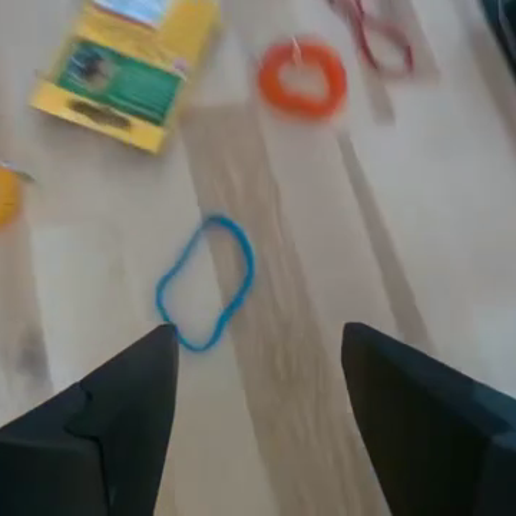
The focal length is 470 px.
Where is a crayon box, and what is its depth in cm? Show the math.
Pixel: (126, 75)
Opposite edges: (72, 29), (187, 82)
Size in the image = sqrt((187 - 72)^2 + (82 - 29)^2) = 127 px
Real size: about 6.8 cm
Distance from the camera = focal length * real size / size in the image = 470 * 6.8 / 127 = 25.2 cm
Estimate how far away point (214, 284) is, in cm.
23.8
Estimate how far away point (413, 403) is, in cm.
7.5
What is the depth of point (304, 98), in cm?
27.4
